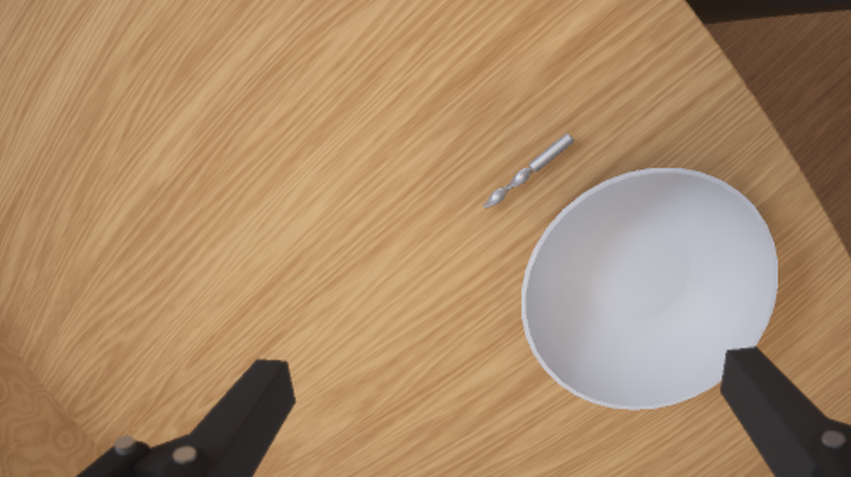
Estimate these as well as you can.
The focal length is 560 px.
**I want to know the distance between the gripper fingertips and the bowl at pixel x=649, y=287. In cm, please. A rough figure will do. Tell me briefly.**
roughly 28 centimetres

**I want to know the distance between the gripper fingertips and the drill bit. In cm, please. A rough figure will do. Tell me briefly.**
roughly 24 centimetres

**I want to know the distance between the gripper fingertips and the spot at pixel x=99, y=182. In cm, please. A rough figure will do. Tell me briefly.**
roughly 42 centimetres

